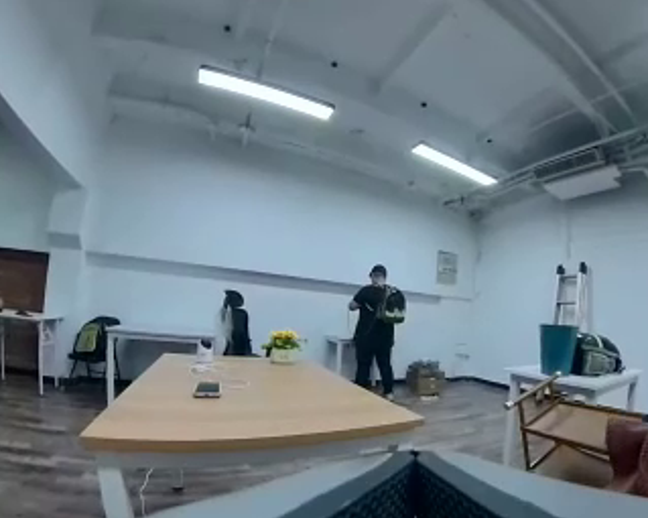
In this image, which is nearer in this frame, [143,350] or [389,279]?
[143,350]

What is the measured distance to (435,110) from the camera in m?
3.277

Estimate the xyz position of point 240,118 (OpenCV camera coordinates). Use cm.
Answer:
(-100.1, -161.4, 357.1)

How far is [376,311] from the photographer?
337.6 cm

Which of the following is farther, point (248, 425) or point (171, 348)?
point (171, 348)

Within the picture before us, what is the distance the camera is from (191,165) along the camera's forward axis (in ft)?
12.217

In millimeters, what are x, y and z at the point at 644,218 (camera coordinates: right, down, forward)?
(3572, -637, 2309)

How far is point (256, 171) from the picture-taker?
395.8 centimetres

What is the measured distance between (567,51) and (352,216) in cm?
315.7

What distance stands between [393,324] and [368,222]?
1.631 m

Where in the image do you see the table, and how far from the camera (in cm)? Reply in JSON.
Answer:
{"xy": [254, 411], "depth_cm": 77.0}

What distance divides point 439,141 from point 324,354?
3.122m

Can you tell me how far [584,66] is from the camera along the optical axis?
1.967 m

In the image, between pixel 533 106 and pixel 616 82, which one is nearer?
pixel 616 82

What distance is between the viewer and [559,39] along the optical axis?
1.869m

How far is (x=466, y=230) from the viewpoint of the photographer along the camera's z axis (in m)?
4.941

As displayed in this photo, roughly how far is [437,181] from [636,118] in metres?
2.754

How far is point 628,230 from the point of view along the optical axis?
248.6 cm
